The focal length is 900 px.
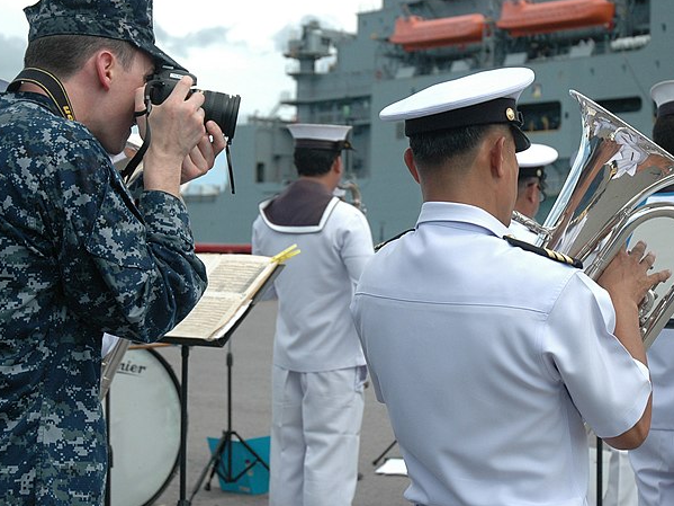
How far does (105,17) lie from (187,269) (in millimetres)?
569

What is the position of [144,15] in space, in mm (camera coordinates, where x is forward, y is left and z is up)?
(1971, 421, 520)

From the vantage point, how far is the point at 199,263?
1.86 metres

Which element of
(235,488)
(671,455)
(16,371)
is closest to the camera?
(16,371)

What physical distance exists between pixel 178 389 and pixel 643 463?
2.75 m

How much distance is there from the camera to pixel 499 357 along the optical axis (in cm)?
179

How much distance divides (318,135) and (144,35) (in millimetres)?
3149

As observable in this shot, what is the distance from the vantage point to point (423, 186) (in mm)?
2011

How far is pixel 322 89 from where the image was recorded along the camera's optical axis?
32.4 m

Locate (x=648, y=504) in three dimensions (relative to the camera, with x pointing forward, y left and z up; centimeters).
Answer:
(345, -121, -97)

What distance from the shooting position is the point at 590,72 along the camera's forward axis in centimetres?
2452

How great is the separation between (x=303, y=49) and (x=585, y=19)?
11836 millimetres

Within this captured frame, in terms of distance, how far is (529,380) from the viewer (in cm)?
179

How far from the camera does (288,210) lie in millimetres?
5008

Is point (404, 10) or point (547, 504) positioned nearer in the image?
point (547, 504)

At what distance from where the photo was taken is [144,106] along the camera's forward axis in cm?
192

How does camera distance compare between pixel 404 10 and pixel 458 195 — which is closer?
pixel 458 195

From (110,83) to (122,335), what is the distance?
539 mm

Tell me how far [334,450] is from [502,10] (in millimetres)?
23270

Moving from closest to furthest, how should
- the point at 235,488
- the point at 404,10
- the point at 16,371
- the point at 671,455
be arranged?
the point at 16,371 < the point at 671,455 < the point at 235,488 < the point at 404,10

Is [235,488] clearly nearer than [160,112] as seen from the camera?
No

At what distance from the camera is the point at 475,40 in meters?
27.6

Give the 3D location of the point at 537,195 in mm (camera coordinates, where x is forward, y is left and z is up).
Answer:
(4167, -938, 269)
